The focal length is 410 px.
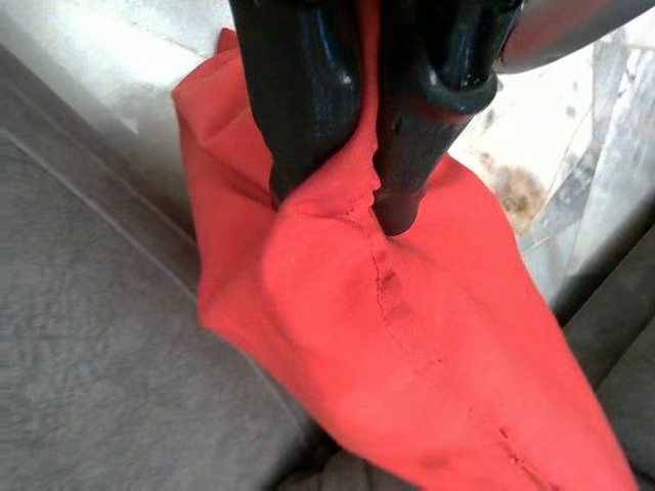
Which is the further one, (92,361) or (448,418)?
(92,361)

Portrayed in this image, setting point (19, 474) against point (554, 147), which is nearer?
point (19, 474)

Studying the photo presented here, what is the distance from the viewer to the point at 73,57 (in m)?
0.47

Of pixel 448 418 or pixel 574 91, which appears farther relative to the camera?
pixel 574 91

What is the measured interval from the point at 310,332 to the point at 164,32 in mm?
548

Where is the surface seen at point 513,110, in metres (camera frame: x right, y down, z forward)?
(0.355, -0.260, 0.784)

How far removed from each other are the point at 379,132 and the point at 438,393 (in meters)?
0.06

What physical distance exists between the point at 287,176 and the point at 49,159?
152 millimetres

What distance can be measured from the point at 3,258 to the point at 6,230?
0.033 ft

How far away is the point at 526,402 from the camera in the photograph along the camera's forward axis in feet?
0.35

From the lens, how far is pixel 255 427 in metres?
0.21

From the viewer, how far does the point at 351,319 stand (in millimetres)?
75

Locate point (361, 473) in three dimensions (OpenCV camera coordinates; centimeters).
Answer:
(1.5, 11.1, 19.5)

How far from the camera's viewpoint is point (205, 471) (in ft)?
0.62

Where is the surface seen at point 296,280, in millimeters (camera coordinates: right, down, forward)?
(-6, 6, 67)

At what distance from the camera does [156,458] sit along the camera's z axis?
0.568 ft

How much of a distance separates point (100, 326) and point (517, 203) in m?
0.87

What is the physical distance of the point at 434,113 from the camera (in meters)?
0.06

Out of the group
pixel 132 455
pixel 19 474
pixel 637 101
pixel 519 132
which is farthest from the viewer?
pixel 637 101

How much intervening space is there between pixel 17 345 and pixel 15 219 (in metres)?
0.04

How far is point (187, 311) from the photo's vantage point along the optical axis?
0.618ft

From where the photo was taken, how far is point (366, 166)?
2.44 inches

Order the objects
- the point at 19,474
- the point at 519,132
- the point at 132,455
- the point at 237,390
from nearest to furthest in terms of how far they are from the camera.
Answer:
the point at 19,474 < the point at 132,455 < the point at 237,390 < the point at 519,132
